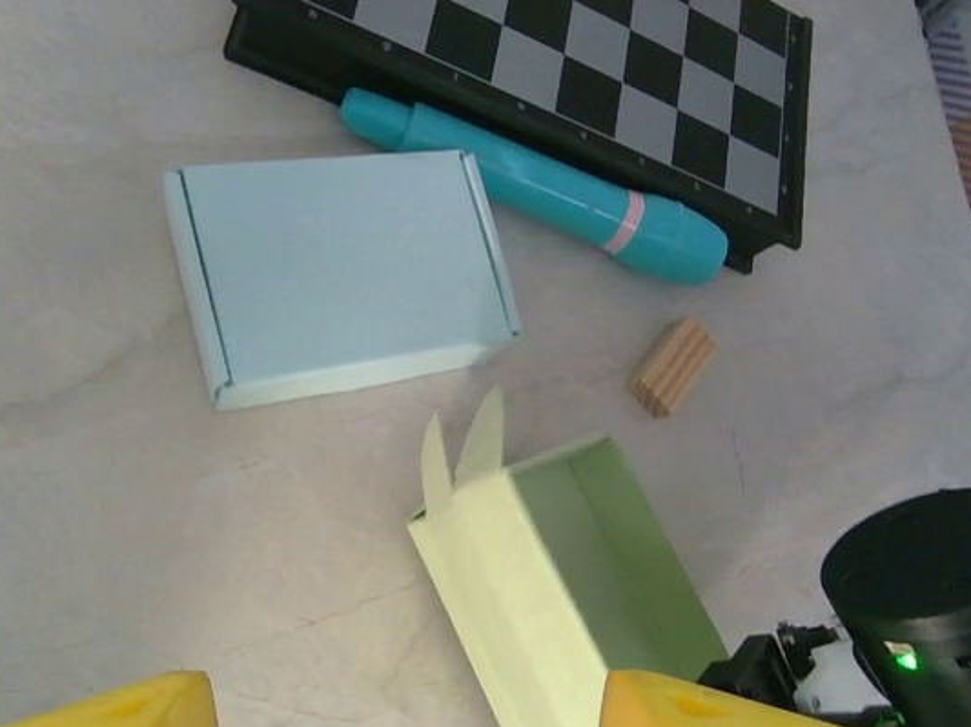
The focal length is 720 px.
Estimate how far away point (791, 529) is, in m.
0.448
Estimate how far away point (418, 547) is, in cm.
36.2
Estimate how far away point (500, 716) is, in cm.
34.2
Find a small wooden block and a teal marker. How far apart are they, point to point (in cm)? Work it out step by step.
Small wooden block: at (674, 363), depth: about 42.3 cm
Teal marker: at (540, 164), depth: about 39.2 cm
Gap in the image plane: about 13.6 cm
Depth gap = 42.3 - 39.2 = 3.1 cm
Distance = sqrt(gap in the image plane^2 + depth gap^2) = sqrt(13.6^2 + 3.1^2) = 13.9 cm
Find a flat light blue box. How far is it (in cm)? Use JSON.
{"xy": [341, 272], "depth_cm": 33.3}
